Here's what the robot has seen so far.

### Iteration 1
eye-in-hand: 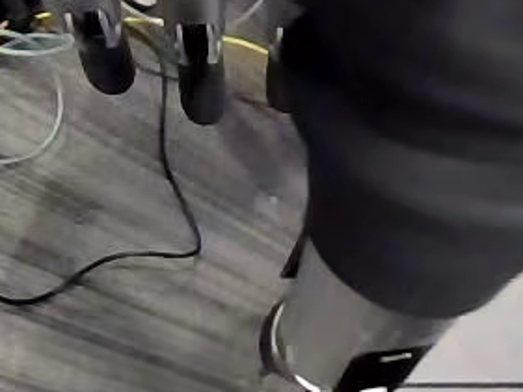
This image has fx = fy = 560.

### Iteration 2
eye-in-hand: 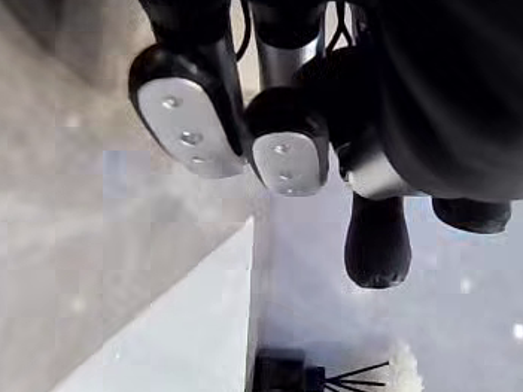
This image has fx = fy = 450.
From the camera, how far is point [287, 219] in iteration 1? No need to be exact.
About 837mm
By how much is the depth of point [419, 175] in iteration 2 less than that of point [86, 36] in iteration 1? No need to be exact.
61mm
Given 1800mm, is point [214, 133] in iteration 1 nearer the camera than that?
Yes
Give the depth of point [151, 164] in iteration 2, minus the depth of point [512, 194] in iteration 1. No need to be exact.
55mm
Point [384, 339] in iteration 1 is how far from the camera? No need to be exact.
About 97mm
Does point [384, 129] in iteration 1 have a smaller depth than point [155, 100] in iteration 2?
Yes
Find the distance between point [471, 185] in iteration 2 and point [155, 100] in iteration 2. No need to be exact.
About 62mm
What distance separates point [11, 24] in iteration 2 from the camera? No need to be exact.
About 73mm
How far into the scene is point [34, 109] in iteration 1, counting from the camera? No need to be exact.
About 643mm
